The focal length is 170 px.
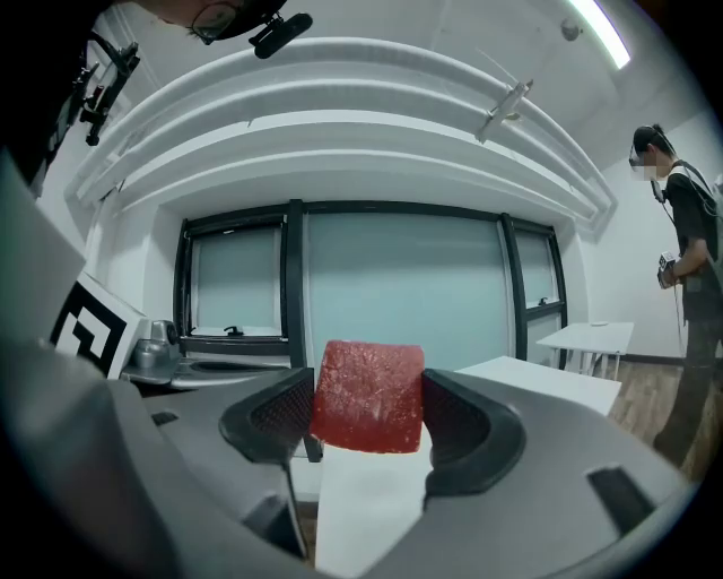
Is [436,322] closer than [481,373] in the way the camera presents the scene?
No

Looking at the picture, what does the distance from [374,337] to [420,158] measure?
112.0 cm

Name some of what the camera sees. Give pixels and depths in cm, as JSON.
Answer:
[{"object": "meat", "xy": [369, 396], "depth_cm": 8.2}]

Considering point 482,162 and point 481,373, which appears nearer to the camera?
point 481,373

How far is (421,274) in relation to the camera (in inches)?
43.98

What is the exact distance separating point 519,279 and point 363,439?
5.302ft

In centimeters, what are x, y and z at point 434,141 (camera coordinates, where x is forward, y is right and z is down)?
(78.5, 40.6, -85.7)

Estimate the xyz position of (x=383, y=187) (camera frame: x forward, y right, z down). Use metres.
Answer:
(0.926, 0.109, -0.596)

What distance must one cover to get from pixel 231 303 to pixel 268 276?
1.093 ft

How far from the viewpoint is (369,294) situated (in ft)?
3.485

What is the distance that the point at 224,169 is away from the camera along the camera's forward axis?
0.699m

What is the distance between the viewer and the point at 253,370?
86.9 centimetres

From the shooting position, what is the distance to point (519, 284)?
109.9 cm

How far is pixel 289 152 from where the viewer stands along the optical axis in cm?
75.6

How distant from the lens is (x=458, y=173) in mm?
849

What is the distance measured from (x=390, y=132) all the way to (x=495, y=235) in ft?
3.853

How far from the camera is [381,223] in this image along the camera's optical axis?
3.689 ft

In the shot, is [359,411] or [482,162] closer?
[359,411]
